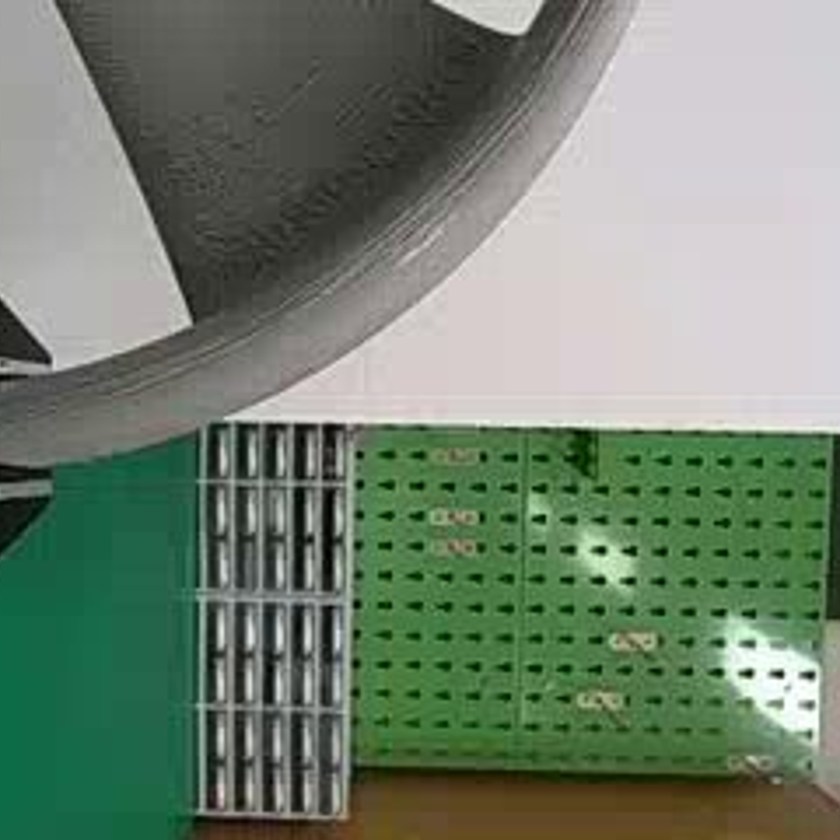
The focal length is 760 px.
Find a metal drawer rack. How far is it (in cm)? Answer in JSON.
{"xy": [274, 614], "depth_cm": 108.7}
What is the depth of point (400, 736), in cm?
124.7
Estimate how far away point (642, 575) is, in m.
1.22
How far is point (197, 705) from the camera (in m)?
1.09
